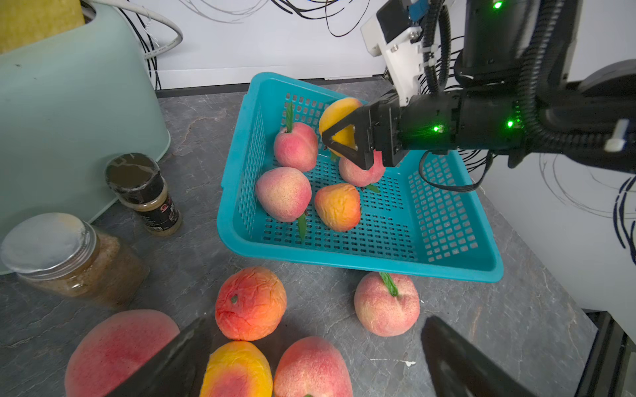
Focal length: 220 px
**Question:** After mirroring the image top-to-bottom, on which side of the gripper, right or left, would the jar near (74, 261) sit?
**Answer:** left

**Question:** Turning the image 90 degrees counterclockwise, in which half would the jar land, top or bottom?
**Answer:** bottom

